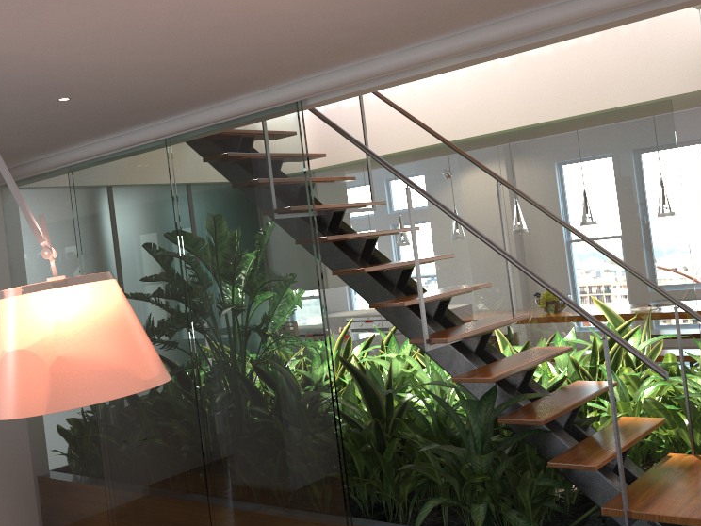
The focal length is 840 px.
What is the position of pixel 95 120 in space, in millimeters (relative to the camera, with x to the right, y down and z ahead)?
(-1185, -664, 3845)

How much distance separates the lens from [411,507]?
384 cm

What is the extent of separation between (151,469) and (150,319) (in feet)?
2.73

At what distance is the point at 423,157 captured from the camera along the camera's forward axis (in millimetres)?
6208

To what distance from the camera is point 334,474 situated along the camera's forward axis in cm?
371

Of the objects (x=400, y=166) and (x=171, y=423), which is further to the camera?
(x=400, y=166)

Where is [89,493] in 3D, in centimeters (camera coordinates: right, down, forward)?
(-157, 138, 504)

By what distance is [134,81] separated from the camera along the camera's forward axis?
315 centimetres

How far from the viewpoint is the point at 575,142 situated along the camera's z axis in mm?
5455

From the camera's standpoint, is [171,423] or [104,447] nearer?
[171,423]

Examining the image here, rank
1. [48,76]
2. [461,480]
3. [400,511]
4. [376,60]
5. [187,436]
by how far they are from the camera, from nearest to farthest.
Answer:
[48,76] < [376,60] < [461,480] < [400,511] < [187,436]

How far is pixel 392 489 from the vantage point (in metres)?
3.85

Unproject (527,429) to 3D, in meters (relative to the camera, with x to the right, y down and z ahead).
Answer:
(0.76, 0.72, 3.66)

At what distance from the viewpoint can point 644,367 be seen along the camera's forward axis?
16.0 ft

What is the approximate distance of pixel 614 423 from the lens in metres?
3.11

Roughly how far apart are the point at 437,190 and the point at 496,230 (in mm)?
558

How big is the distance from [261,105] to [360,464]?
1748mm

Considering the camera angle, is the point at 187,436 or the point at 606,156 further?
the point at 606,156

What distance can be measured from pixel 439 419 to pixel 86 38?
8.12 feet

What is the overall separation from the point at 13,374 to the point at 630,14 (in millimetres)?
2224

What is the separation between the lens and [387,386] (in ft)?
14.7

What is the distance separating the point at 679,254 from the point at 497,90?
159cm

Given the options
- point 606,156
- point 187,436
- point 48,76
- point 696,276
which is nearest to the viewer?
point 48,76
